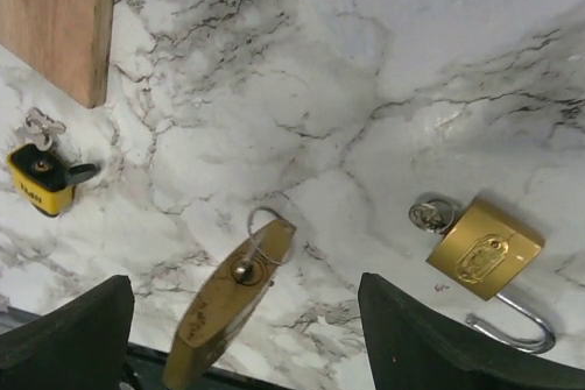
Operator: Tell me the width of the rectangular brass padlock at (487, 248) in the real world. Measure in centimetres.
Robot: 3.0 centimetres.
